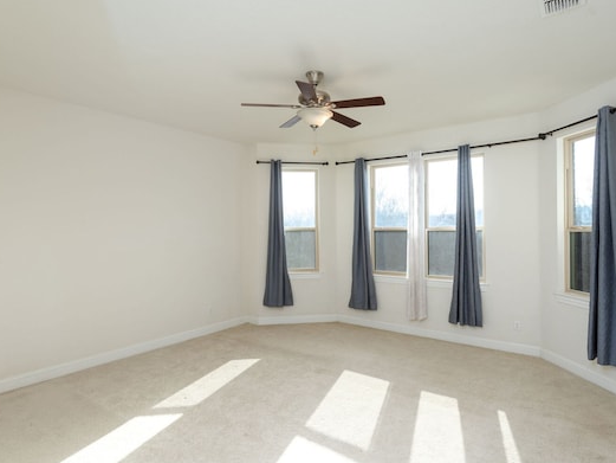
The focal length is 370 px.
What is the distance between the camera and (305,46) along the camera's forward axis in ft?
8.66

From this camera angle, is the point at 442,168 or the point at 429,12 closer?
the point at 429,12

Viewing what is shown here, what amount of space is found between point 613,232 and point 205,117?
421cm

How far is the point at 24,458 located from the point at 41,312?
166 centimetres

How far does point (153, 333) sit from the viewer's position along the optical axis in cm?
465

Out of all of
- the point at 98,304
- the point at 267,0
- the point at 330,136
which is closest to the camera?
the point at 267,0

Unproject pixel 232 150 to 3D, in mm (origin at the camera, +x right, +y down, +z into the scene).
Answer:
(-1103, -1189, 5612)

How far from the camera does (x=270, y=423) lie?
274 centimetres

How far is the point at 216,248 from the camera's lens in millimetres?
5445

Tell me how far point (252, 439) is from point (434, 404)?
57.1 inches

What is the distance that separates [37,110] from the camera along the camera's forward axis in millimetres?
3735

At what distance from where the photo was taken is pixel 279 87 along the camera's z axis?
3371 millimetres

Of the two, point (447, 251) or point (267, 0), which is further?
point (447, 251)

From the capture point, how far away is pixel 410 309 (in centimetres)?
483

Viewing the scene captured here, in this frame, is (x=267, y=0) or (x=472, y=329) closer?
(x=267, y=0)

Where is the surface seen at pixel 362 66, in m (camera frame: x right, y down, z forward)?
(0.44, -1.30, 2.93)

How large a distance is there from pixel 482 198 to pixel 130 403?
4.17 m

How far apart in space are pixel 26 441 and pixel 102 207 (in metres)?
2.32

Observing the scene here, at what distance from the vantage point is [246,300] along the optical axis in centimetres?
577

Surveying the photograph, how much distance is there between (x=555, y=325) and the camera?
146 inches

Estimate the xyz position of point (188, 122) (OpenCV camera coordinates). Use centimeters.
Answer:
(-143, -132, 464)

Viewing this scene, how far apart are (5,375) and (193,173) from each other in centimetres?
286

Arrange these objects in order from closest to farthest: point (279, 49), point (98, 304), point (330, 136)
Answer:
point (279, 49), point (98, 304), point (330, 136)
